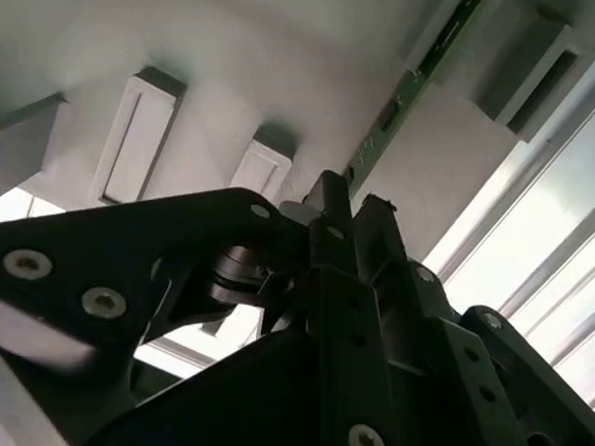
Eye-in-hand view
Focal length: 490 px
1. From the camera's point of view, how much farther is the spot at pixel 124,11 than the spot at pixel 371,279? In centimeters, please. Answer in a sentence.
The spot at pixel 124,11 is farther by 4.5 centimetres.
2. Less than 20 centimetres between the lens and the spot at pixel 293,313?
yes
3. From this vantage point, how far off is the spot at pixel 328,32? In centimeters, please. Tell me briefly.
17.1 centimetres from the camera.
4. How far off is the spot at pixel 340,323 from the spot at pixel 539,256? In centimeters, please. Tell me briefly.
~16.4 centimetres
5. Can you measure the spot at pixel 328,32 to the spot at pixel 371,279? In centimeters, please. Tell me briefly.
~9.3 centimetres
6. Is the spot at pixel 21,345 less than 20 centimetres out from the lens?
yes
